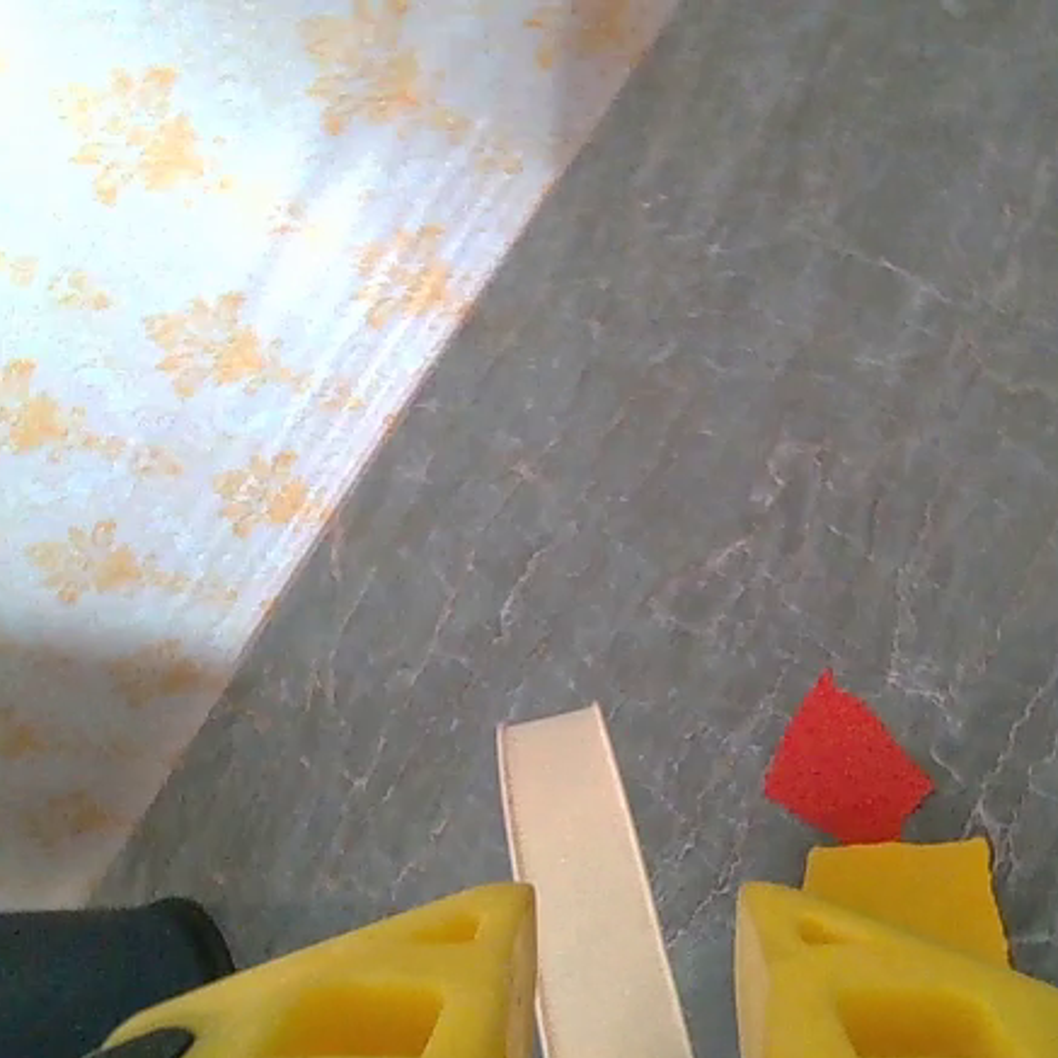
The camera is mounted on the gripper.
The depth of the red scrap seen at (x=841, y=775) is 27.4 cm.
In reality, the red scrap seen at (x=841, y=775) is 4.5 cm wide.
